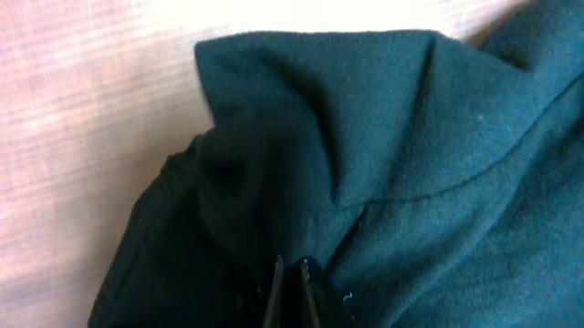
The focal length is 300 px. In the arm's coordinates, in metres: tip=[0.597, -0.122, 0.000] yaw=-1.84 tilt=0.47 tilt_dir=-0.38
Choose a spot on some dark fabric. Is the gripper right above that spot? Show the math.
Dark fabric: pixel (386, 162)
Where the gripper would land: (288, 264)
Gap right in the picture ≈ 0.034 m
Gap up in the picture ≈ 0.035 m
Picture right, in the arm's axes = (cos(yaw), sin(yaw)) = (cos(-1.84), sin(-1.84)) = (-0.266, -0.964)
Picture up, in the arm's axes = (-sin(yaw), cos(yaw)) = (0.964, -0.266)
Move = gap right × picture right + gap up × picture up = 0.034 × (-0.266, -0.964) + 0.035 × (0.964, -0.266) = (0.025, -0.042) m
Goal = tip + move = (0.597, -0.122) + (0.025, -0.042) = (0.622, -0.164) m
Distance to move = √(0.025² + (-0.042)²) = 0.049 m
Lined up (within 0.02 m)? 0.049 ≥ 0.02, so no
